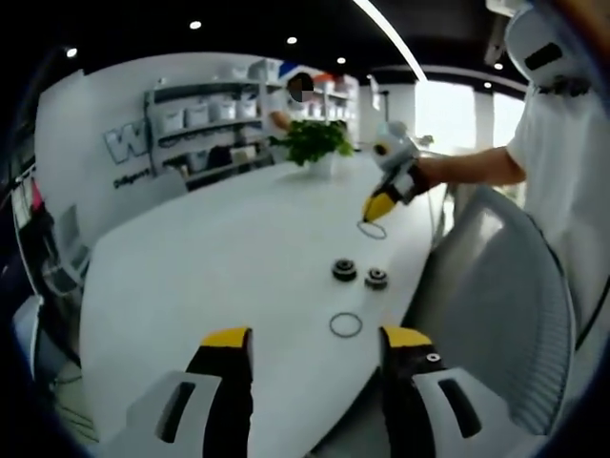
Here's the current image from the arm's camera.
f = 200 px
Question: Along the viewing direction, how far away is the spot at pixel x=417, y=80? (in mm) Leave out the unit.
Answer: 3368

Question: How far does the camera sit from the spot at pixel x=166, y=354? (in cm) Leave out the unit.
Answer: 20.2

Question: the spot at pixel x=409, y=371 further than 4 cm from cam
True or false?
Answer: True

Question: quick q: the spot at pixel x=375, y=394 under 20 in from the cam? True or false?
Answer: True

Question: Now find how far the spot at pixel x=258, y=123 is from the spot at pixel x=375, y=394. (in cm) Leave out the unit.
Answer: 325.5

